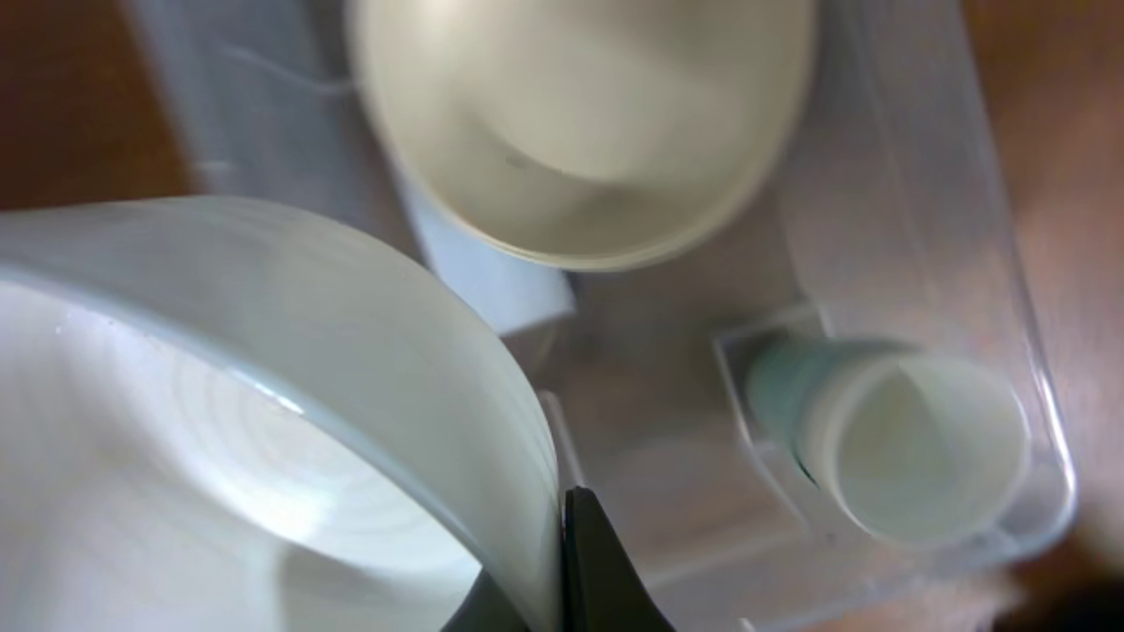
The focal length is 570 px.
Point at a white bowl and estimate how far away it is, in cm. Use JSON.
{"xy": [583, 116], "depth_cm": 32.4}
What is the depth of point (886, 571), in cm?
36.1
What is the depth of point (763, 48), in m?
0.276
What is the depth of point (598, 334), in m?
0.345
